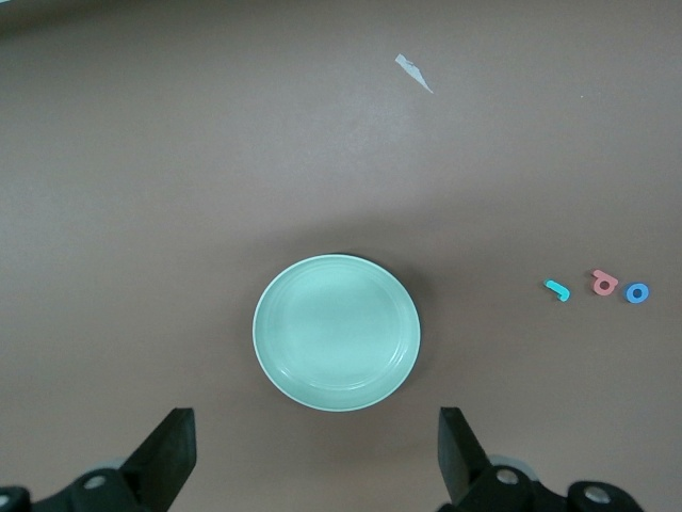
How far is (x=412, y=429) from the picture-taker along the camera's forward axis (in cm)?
53.2

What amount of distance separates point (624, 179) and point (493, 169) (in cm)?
14.8

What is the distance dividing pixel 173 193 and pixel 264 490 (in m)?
0.410

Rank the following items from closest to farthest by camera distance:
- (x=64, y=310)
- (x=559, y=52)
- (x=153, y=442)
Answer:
(x=153, y=442) → (x=559, y=52) → (x=64, y=310)

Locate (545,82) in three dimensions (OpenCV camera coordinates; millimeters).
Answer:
(218, -193, 445)

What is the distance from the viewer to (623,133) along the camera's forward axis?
45.2 cm

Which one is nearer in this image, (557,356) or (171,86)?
(171,86)

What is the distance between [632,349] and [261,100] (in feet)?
1.742

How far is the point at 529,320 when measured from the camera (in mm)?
498

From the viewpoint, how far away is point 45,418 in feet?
1.806

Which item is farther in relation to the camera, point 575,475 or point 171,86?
point 575,475

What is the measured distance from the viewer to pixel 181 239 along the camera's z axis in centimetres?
49.5

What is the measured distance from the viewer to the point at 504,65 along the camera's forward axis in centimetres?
44.4

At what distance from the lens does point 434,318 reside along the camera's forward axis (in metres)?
0.502

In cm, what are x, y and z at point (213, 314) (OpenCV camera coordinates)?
(-16.2, 6.6, 51.2)

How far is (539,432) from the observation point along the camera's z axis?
1.727 feet

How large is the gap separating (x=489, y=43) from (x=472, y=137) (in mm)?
98

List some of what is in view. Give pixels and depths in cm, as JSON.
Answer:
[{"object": "green plate", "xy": [337, 332], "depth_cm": 50.2}]
